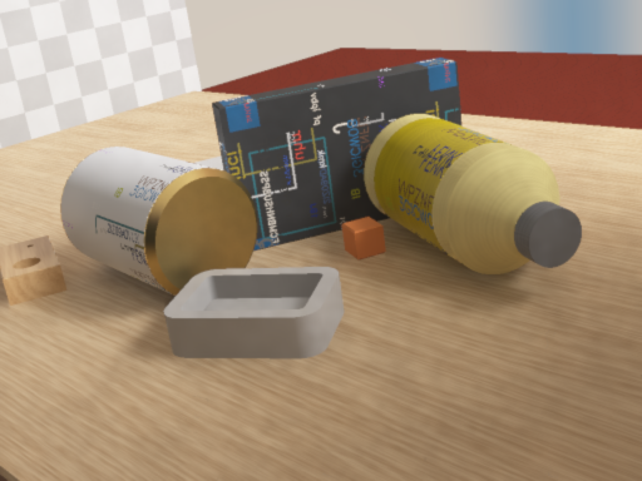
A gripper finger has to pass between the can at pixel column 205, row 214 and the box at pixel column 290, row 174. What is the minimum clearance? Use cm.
1 cm
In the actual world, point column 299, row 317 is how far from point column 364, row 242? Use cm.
12 cm
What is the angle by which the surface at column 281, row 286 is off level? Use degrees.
90 degrees
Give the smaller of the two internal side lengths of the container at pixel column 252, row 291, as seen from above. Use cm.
4 cm
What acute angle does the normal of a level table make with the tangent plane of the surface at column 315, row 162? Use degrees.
0 degrees
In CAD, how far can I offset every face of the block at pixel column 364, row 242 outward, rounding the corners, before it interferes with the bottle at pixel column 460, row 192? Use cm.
1 cm
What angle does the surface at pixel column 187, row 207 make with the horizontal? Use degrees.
90 degrees
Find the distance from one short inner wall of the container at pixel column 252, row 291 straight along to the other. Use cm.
6 cm
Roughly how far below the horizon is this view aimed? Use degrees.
21 degrees
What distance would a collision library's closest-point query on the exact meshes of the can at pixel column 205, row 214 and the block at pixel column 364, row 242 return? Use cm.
5 cm
